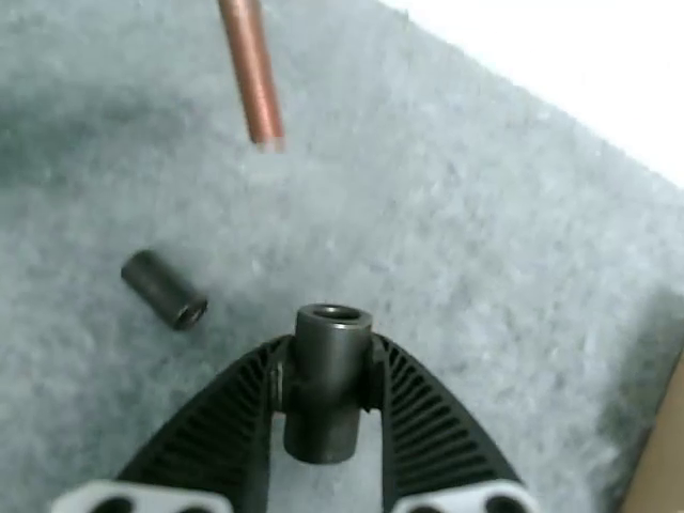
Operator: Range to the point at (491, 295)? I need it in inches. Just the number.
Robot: 10.3
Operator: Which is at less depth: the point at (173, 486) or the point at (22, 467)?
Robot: point at (173, 486)
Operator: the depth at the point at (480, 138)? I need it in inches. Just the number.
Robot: 14.0
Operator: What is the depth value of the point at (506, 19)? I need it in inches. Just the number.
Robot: 16.2
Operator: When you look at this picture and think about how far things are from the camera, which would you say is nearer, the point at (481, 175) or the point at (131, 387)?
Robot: point at (131, 387)
